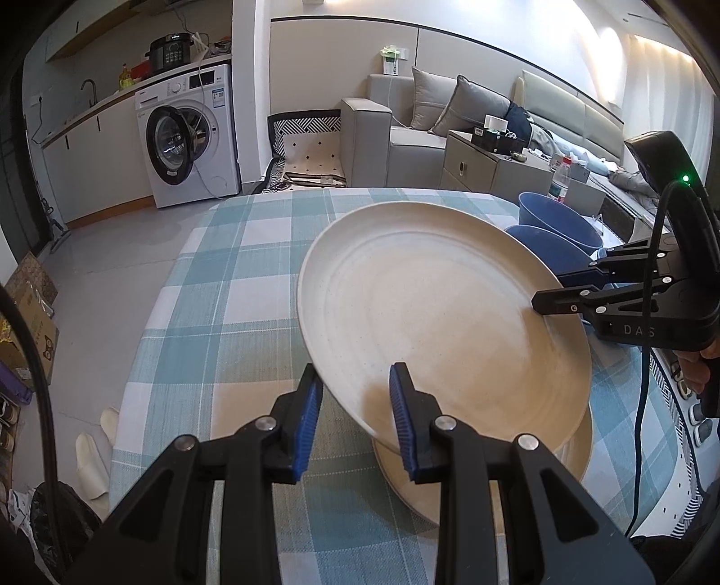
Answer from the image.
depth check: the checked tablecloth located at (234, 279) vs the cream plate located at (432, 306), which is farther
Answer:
The checked tablecloth.
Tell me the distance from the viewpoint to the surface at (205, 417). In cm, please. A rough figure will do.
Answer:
20 cm.
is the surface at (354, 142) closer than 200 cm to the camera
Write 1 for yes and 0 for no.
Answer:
1
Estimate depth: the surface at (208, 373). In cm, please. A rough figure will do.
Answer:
23 cm.
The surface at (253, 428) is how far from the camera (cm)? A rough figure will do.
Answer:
7 cm.
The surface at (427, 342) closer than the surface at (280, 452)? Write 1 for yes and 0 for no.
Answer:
0
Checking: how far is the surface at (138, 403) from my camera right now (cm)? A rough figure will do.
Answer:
19 cm.
